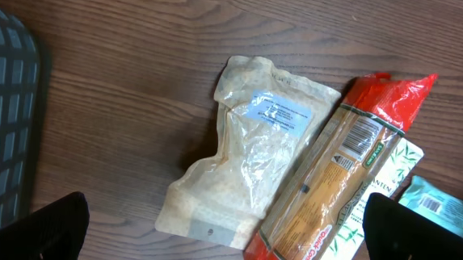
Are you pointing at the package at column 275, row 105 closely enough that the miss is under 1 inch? No
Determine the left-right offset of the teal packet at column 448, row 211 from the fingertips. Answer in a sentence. Compared with the fingertips, the teal packet at column 448, row 211 sits off to the side by 11.4 inches right.
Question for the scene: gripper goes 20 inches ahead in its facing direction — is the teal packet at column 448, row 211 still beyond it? No
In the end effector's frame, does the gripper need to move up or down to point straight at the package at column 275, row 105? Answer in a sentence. To aim directly at the package at column 275, row 105, the end effector must shift, in its own frame, down.
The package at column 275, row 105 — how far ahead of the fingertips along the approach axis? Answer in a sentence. Moving straight along its axis, the tool tip reaches the level of the package at column 275, row 105 after 7.4 inches.
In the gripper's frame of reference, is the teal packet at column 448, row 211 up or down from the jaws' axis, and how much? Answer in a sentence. In end-effector coordinates, the vertical delta from the gripper's pointing axis to the teal packet at column 448, row 211 is 7.2 inches down.
